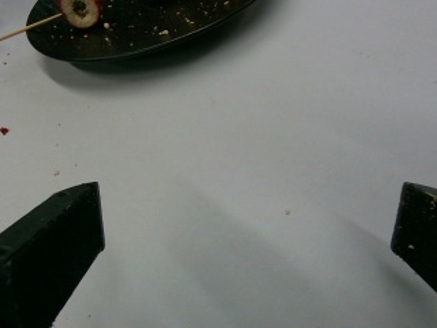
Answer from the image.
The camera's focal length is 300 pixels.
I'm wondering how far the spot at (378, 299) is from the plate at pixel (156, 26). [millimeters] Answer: 208
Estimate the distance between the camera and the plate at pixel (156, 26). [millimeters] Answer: 212
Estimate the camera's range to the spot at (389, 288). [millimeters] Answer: 99
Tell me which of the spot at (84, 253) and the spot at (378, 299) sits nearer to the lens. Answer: spot at (84, 253)
